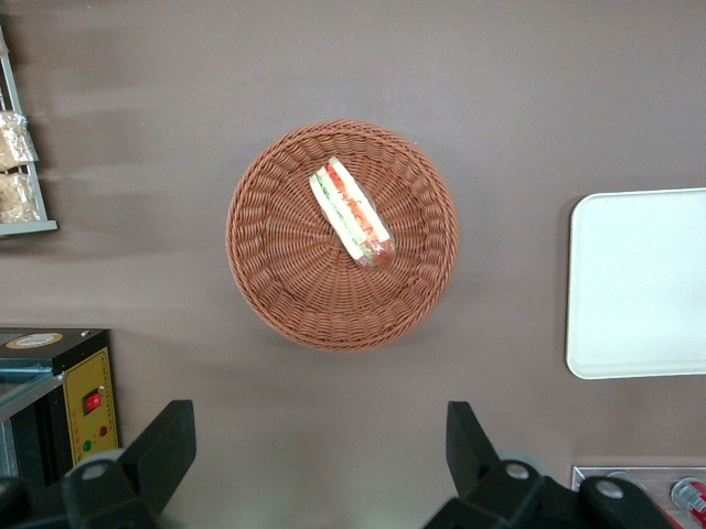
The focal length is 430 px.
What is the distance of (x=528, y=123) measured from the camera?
0.562 metres

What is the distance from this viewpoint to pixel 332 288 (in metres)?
0.593

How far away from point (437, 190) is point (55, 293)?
0.560 m

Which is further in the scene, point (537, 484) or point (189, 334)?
point (189, 334)

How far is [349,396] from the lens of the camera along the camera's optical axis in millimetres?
636

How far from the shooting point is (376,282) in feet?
1.940

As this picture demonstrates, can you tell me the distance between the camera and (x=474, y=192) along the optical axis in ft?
1.901

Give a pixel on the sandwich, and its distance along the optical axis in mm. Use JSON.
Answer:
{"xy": [350, 213], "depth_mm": 485}

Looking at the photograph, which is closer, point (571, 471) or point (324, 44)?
point (324, 44)

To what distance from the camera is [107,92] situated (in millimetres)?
565

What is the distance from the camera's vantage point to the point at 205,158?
578 millimetres

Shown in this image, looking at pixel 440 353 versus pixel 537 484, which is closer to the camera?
pixel 537 484

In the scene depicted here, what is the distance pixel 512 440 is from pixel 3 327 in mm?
773

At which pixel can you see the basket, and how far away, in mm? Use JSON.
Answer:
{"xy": [264, 277], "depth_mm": 582}

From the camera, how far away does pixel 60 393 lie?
1.703 ft

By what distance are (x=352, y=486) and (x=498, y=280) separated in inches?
15.26

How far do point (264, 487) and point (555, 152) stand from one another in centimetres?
65.3

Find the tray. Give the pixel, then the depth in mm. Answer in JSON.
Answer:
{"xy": [641, 287], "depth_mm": 597}

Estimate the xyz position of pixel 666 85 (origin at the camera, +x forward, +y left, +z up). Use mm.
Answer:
(550, -401, 239)

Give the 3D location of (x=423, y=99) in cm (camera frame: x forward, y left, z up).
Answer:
(55.9, -8.8, 22.4)
